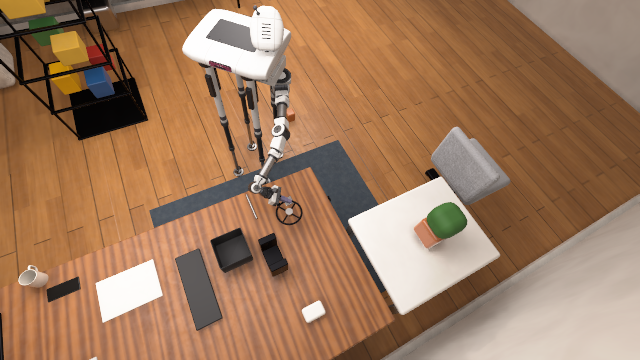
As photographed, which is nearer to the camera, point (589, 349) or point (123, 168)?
point (589, 349)

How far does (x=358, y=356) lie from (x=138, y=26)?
4.320m

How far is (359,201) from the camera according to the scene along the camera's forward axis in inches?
113.11

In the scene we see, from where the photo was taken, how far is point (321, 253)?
184.5 cm

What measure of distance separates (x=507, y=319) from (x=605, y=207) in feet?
7.647

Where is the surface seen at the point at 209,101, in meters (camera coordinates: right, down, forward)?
(-1.195, -0.849, 3.275)

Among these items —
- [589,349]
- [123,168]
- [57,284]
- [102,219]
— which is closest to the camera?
[589,349]

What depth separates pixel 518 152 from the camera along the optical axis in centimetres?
334.7

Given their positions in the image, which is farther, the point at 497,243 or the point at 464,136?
the point at 497,243

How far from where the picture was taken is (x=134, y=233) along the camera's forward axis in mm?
2551

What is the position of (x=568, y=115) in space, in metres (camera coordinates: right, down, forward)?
(3.027, -0.786, 3.688)

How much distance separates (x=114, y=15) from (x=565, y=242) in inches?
210.31

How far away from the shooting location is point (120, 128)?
3.002 m

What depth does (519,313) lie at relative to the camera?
1.771 meters

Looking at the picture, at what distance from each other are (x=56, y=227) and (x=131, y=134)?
1024 millimetres

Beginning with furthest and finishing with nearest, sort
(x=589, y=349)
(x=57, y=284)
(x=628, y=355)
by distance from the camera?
(x=57, y=284) > (x=589, y=349) > (x=628, y=355)

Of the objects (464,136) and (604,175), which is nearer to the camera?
(464,136)

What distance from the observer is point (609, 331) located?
1067 mm

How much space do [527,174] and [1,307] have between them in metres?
4.250

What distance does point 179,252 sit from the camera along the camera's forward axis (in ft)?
5.808

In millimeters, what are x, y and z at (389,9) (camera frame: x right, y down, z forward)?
(998, -2449, 4349)

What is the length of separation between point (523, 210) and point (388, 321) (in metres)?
2.152

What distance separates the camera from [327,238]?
74.52 inches
